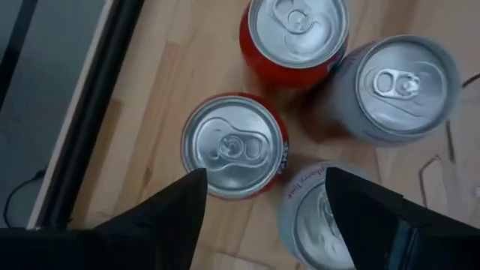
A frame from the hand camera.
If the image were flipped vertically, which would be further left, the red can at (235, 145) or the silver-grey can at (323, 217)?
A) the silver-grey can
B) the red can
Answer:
B)
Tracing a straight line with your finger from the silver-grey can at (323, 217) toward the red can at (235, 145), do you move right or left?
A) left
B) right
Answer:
A)
